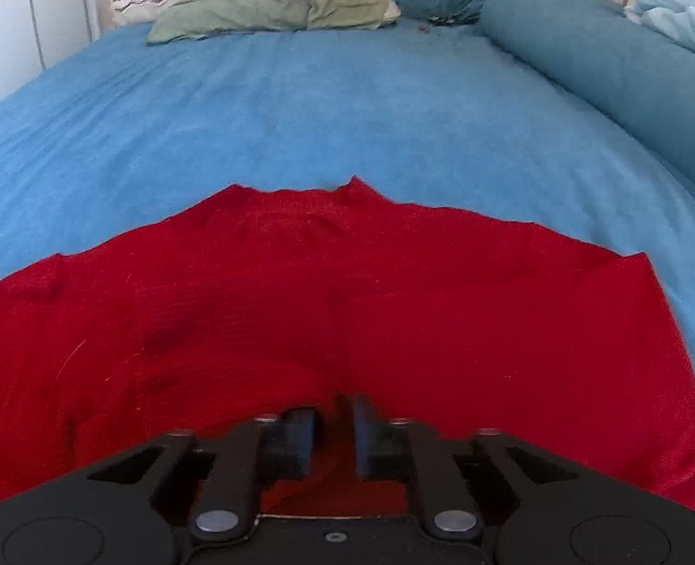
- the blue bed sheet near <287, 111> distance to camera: 398 millimeters
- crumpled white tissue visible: no
